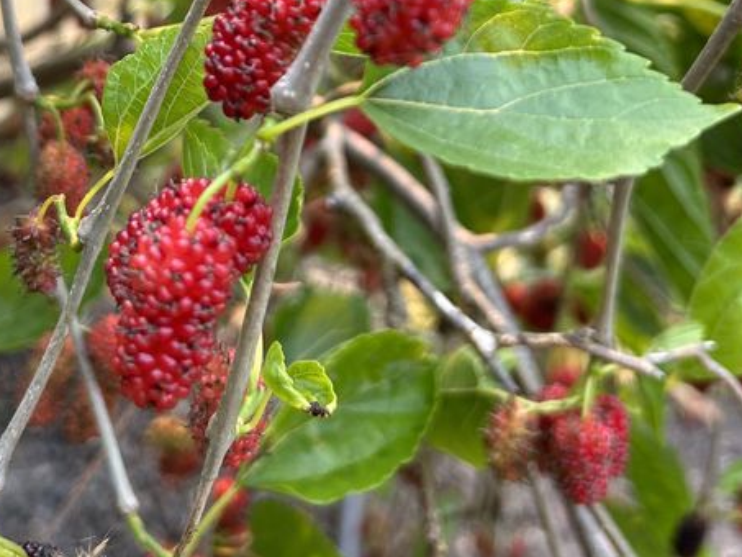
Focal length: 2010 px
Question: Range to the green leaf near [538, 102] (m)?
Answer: 0.310

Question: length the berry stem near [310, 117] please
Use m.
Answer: 0.017

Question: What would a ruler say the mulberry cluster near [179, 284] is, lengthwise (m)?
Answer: 0.036

